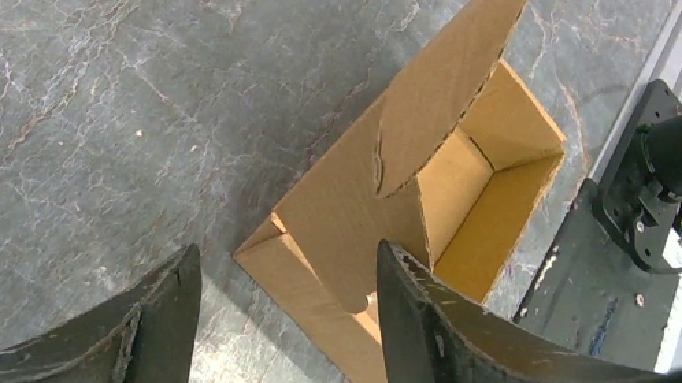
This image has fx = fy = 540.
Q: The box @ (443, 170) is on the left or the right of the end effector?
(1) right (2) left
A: (1)
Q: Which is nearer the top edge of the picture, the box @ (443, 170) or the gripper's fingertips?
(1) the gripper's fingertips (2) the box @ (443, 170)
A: (2)
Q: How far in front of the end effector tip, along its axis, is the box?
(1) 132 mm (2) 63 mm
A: (1)
